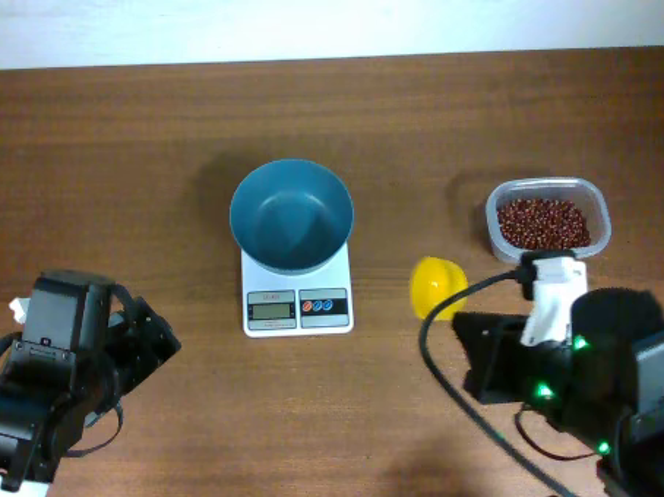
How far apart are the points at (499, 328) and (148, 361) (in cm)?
31.5
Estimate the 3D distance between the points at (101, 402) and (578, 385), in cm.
38.4
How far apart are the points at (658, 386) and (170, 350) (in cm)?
40.7
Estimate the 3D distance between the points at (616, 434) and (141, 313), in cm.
41.7
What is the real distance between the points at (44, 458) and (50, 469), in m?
0.019
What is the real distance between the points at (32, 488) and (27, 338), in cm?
11.2
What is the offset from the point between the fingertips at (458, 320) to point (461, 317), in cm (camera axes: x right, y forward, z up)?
0.0, -1.1, 0.4
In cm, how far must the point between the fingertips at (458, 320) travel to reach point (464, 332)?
1.9
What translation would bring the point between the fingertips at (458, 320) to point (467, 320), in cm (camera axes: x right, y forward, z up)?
0.3, -2.0, 0.2
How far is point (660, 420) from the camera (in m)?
0.437
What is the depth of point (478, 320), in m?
0.601
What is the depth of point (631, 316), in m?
0.435
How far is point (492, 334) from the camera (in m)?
0.534
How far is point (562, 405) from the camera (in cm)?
50.3
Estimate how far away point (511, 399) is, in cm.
55.9
